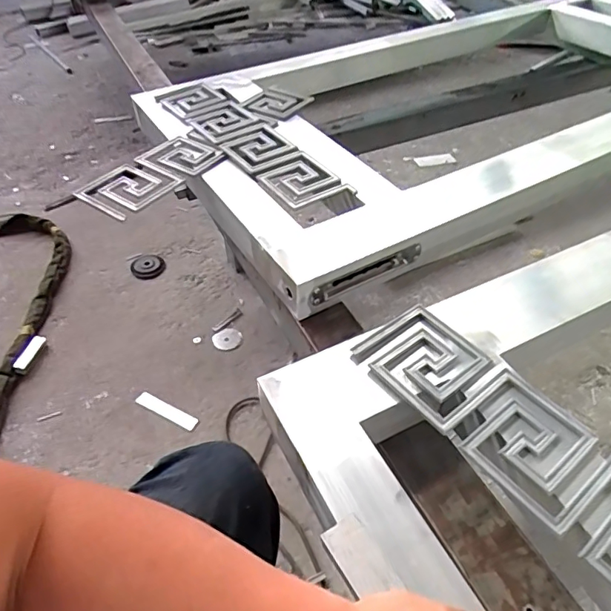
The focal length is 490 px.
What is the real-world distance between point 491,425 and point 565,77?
1547 mm

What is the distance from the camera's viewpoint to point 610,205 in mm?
1599

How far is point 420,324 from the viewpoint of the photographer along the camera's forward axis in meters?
0.600

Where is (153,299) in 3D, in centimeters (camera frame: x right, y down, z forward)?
(-41.6, -1.5, 134.8)

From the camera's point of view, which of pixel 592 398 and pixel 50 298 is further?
pixel 50 298

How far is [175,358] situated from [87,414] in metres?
0.230

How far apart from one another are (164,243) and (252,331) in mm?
451

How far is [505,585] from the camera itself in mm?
467

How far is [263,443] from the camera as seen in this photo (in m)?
1.029

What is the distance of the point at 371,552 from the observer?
0.397 metres

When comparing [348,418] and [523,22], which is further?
[523,22]

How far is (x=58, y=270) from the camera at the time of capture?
136.7 cm

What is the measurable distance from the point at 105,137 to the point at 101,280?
83.2 centimetres

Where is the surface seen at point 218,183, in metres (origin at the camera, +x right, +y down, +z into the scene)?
(-0.157, -0.220, 0.891)

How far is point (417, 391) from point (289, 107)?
0.752m

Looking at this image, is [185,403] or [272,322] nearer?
[185,403]

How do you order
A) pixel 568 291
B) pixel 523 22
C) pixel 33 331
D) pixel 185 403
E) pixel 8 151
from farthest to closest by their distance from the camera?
pixel 8 151 → pixel 523 22 → pixel 33 331 → pixel 185 403 → pixel 568 291

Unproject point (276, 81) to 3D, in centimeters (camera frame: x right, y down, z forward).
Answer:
(-7.0, -54.7, 120.9)

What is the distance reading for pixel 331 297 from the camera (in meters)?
0.720

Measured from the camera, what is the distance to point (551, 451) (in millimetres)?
483

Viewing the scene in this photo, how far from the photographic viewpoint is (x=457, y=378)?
54.7 centimetres

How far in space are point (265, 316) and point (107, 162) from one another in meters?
0.986

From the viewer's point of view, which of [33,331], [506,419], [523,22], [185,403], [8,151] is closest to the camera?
[506,419]
